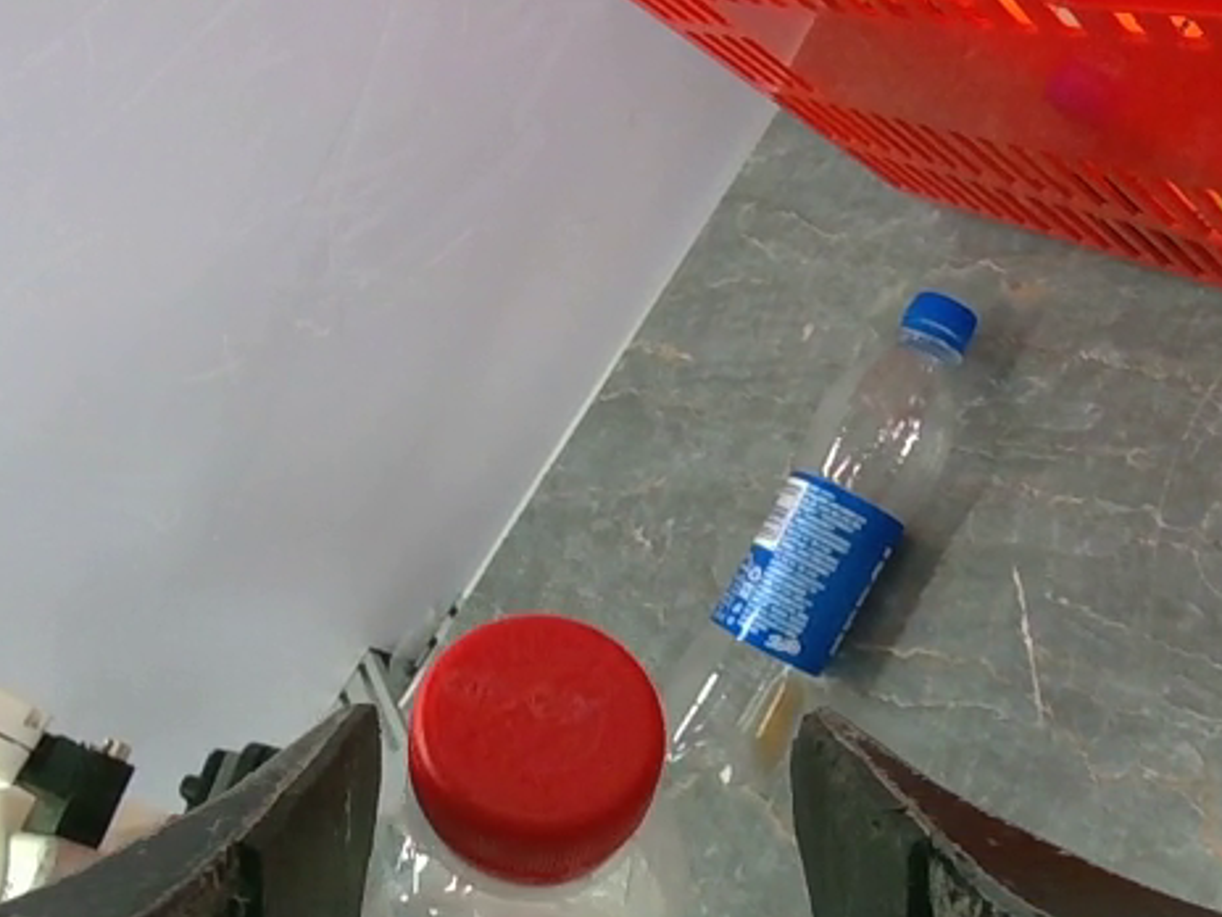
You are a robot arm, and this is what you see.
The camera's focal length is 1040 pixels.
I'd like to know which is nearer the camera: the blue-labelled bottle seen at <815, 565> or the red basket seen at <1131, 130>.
the red basket
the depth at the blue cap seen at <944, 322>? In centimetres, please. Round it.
44 cm
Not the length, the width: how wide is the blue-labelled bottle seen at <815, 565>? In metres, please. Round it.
0.05 m
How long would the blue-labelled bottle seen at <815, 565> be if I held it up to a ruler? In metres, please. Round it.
0.24 m
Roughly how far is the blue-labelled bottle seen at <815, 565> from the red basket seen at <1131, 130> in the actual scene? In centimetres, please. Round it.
20 cm
